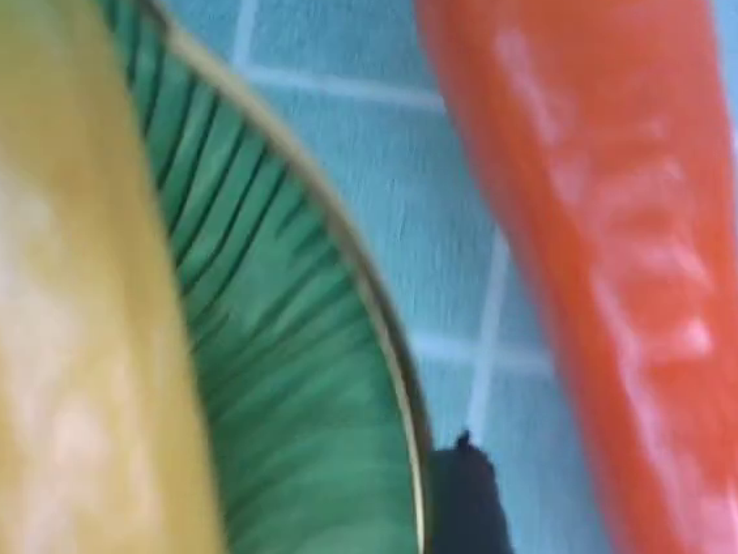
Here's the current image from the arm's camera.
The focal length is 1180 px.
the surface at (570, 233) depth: 17 centimetres
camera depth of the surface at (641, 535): 17 centimetres
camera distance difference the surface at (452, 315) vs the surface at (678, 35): 3 centimetres
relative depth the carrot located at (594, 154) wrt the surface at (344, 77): -3 centimetres
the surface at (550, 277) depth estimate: 17 centimetres
